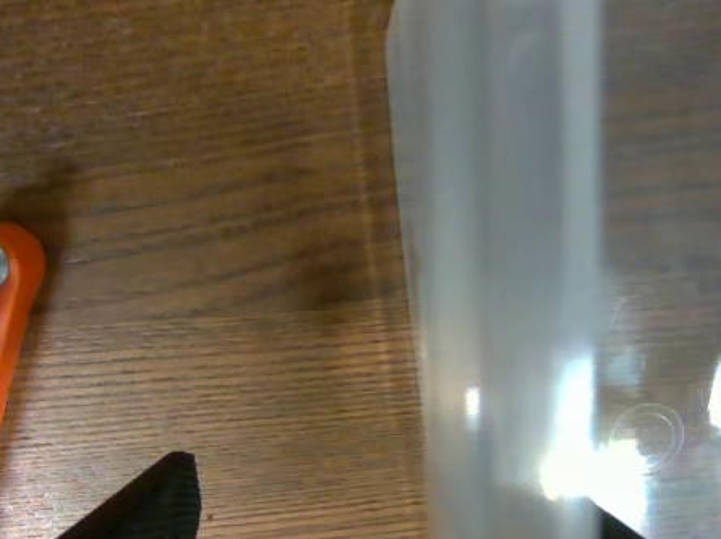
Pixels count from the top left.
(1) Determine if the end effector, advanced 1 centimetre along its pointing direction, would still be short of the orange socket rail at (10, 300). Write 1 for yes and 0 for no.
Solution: 1
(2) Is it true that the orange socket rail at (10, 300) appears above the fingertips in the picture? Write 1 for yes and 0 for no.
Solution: 1
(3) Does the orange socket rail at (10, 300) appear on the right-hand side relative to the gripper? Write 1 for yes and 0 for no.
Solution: 0
